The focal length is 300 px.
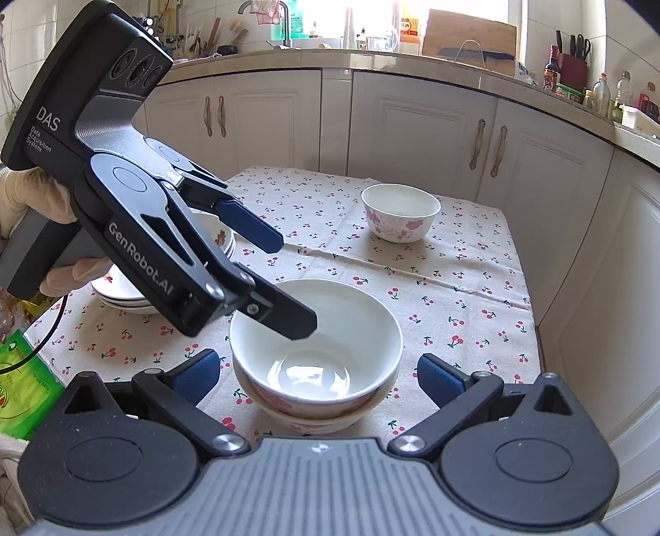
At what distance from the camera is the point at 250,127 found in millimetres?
846

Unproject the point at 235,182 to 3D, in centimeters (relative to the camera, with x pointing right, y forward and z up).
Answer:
(-16.9, 58.4, 20.4)

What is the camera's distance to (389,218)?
36.1 centimetres

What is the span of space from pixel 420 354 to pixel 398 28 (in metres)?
1.20

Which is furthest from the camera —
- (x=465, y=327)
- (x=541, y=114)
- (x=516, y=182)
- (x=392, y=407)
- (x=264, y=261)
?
(x=516, y=182)

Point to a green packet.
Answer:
(20,371)

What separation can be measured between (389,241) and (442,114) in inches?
19.07

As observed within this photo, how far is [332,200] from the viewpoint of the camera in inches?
20.08

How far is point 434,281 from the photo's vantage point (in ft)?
1.10

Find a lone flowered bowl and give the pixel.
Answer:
(400, 212)

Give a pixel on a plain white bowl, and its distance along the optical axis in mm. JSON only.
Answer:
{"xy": [318, 342], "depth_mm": 209}

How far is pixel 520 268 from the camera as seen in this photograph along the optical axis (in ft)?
1.20

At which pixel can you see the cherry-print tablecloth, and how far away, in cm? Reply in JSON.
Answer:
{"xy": [454, 297], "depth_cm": 31.6}

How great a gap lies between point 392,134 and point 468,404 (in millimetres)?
792

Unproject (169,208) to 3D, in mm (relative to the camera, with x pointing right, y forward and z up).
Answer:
(-62, 115, 31)

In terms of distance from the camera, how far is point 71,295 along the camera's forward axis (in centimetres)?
30.9

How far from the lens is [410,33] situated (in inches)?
33.75

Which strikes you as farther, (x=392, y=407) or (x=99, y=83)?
(x=392, y=407)

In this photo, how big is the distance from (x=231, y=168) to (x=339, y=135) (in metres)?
0.40

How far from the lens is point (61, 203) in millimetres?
100

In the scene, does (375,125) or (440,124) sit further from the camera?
(375,125)
